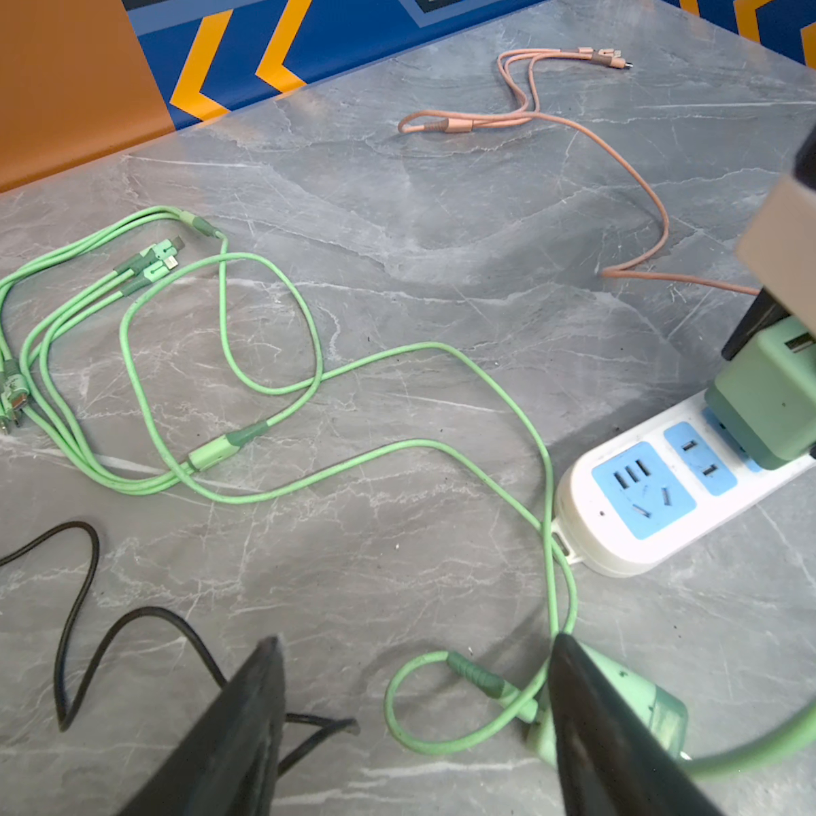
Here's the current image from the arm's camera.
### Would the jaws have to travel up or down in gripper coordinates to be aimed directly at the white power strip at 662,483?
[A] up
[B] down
[B]

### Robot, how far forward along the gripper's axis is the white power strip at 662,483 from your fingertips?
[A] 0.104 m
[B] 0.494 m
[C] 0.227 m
[A]

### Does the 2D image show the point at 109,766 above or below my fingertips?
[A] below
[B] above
[A]

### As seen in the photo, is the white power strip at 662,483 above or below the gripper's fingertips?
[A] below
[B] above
[B]

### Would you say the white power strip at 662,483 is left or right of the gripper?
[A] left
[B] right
[B]

